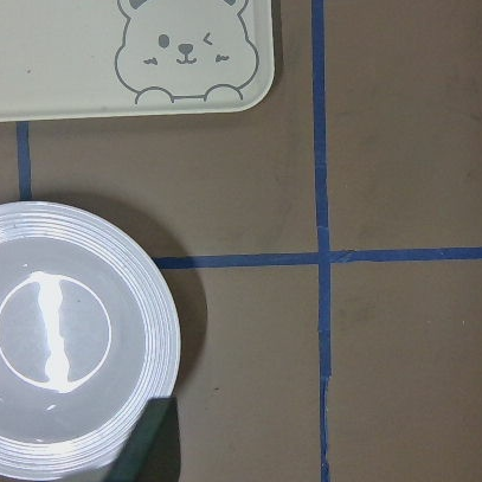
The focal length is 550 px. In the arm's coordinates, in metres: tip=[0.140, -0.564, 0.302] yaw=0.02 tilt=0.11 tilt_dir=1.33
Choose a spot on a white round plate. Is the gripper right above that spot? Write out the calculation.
White round plate: at (51, 340)
Going straight down, the gripper lands at: (307, 275)
Gap right in the picture ≈ -0.215 m
Gap up in the picture ≈ -0.048 m
Picture right, in the arm's axes = (cos(yaw), sin(yaw)) = (cos(0.02), sin(0.02)) = (1.000, 0.020)
Picture up, in the arm's axes = (-sin(yaw), cos(yaw)) = (-0.020, 1.000)
Move = gap right × picture right + gap up × picture up = -0.215 × (1.000, 0.020) + (-0.048) × (-0.020, 1.000) = (-0.214, -0.052) m
Goal = tip + move = (0.140, -0.564) + (-0.214, -0.052) = (-0.074, -0.616) m
Length of the move = √((-0.214)² + (-0.052)²) = 0.220 m
Lined up (within 0.02 m)? 0.220 ≥ 0.02, so no
